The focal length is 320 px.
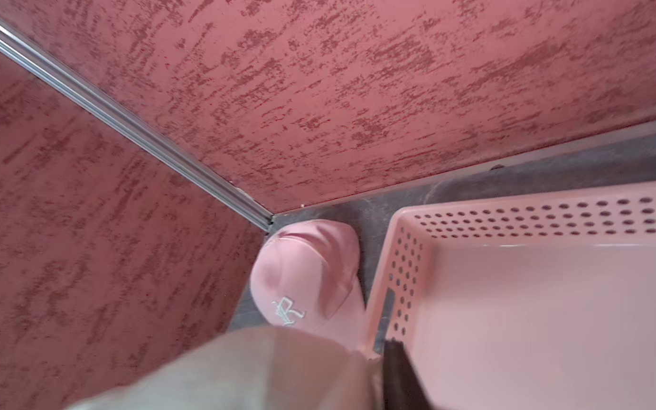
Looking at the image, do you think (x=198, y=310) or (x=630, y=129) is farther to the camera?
(x=198, y=310)

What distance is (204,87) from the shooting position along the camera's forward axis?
0.537m

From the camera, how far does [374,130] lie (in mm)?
500

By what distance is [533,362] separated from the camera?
0.979ft

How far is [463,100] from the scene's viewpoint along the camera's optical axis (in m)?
0.401

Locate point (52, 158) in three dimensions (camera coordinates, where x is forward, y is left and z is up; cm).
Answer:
(60.5, 47.5, 8.0)

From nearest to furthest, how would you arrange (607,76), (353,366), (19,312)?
(353,366)
(607,76)
(19,312)

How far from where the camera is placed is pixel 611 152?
33.6 centimetres

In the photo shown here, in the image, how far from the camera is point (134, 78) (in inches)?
22.67

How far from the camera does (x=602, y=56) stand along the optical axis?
30.3 centimetres

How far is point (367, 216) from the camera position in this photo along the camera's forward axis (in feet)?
1.897

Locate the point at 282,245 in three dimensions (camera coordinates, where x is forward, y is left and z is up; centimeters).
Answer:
(52.1, 6.8, -5.6)

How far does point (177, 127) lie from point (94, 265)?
0.273m

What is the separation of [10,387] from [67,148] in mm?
355

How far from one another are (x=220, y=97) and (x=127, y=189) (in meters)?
0.285

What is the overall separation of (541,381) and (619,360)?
0.215 ft

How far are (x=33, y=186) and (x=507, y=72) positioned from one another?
746 mm

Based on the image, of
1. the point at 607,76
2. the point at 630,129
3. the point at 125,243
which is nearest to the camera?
the point at 607,76

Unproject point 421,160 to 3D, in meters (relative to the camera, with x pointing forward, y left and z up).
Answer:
(0.523, -0.160, 0.071)

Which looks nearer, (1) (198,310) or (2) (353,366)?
(2) (353,366)

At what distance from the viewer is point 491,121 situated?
1.365ft

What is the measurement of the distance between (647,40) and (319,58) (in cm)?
36.1

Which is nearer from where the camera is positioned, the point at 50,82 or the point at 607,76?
the point at 607,76
